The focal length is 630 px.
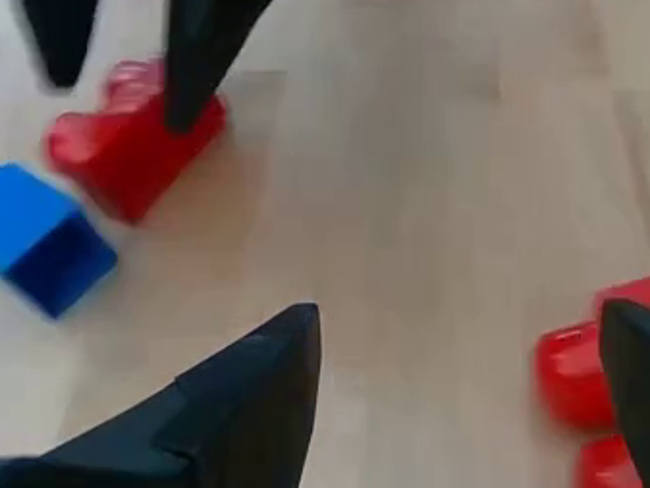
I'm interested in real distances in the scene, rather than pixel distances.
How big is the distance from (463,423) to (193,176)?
0.141 m

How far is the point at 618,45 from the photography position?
258 mm

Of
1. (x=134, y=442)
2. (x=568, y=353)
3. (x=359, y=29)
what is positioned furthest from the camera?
(x=359, y=29)

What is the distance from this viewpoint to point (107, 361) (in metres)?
0.211

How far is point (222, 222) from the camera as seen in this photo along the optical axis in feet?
0.776

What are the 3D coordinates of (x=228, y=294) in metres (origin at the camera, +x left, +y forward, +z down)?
(0.032, 0.218, 0.017)

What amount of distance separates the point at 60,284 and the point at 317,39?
0.154 meters

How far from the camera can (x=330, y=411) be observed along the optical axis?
18.8 cm

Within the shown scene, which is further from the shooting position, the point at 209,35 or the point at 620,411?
the point at 209,35

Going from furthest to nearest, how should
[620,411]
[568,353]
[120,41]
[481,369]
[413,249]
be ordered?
1. [120,41]
2. [413,249]
3. [481,369]
4. [568,353]
5. [620,411]

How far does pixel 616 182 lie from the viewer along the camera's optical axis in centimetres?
21.7

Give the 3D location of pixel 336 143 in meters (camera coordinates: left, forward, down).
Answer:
(-0.005, 0.250, -0.040)

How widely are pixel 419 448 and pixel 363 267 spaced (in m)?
0.065

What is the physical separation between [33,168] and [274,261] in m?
0.117

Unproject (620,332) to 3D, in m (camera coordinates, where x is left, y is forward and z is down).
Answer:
(-0.046, 0.093, 0.014)

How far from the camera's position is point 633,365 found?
0.289ft

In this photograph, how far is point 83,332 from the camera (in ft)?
0.719

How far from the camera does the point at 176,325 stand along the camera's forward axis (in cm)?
21.5

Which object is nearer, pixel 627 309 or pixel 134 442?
pixel 134 442

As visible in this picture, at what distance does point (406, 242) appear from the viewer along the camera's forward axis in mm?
218

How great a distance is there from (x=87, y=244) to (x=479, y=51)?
0.580ft

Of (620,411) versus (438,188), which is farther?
(438,188)

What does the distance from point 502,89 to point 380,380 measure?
0.445ft
